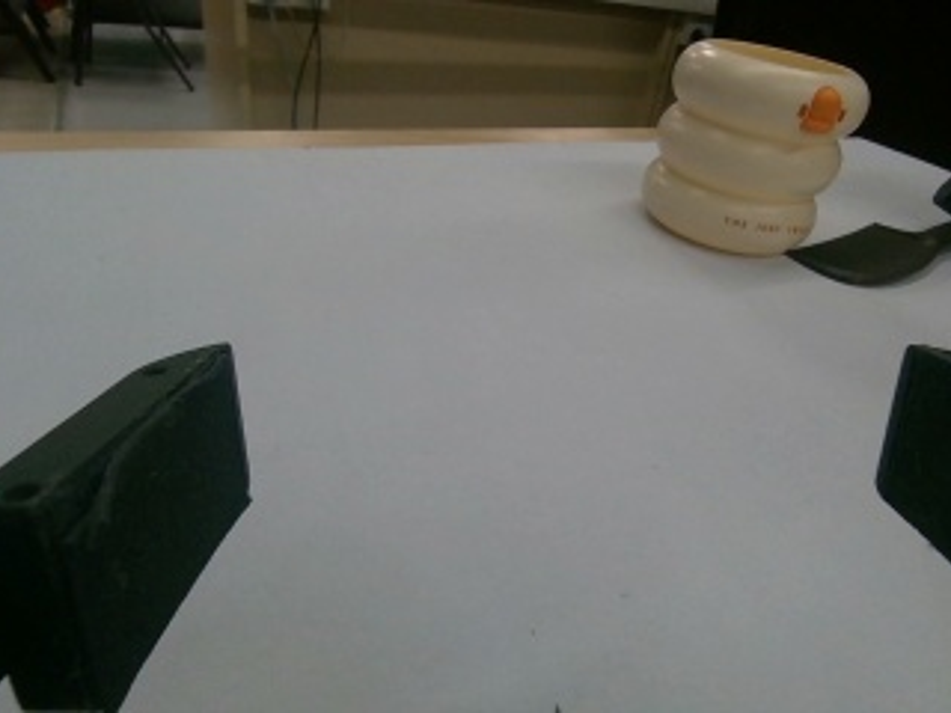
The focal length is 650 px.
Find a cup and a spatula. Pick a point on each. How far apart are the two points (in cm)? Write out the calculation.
Cup: at (759, 141), depth ≈ 33.1 cm
Spatula: at (887, 251), depth ≈ 39.3 cm
Offset in the image plane ≈ 11.4 cm
Depth offset = 39.3 - 33.1 = 6.2 cm
Total distance = √(offset in the image plane² + depth offset²) = √(11.4² + 6.2²) = 13.0 cm
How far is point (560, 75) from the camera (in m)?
1.765
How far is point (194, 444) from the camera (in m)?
0.076
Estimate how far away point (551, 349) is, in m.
0.263
